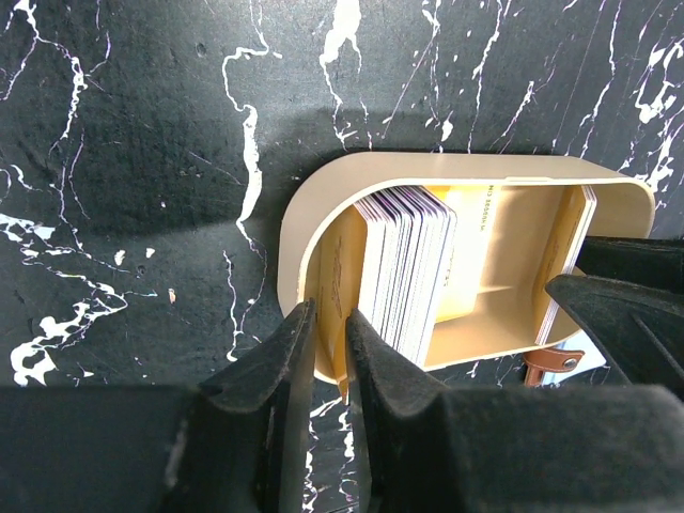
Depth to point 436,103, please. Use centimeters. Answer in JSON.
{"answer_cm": 18.6}

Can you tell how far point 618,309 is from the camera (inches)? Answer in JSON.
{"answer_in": 7.2}

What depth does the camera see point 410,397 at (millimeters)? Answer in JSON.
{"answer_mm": 71}

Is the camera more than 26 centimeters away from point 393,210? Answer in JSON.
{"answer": false}

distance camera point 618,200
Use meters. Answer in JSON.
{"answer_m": 0.211}

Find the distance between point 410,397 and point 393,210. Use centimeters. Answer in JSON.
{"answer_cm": 8.0}

